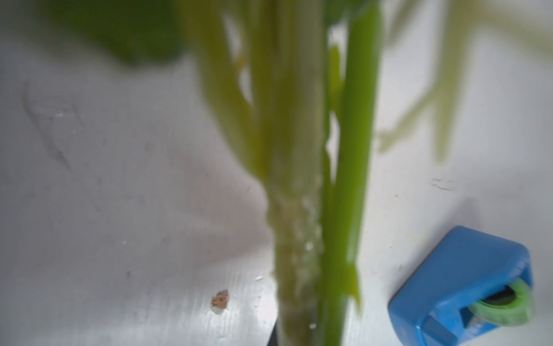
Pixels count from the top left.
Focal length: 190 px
Please estimate how far the spot at pixel (442, 159) lies from the spot at pixel (56, 275).
a) 11 inches
b) 2 inches
c) 4 inches
d) 6 inches
=> a) 11 inches
How far into the scene is the spot at pixel (392, 62), counting from the camera?
a) 6 inches
b) 3 inches
c) 13 inches
=> a) 6 inches
How far away does the spot at pixel (56, 275) sit from the point where this was shot?
a) 33 inches
b) 7 inches
c) 3 inches
d) 15 inches
=> c) 3 inches
What is the depth value of the spot at pixel (389, 62)?
a) 11 inches
b) 6 inches
=> b) 6 inches
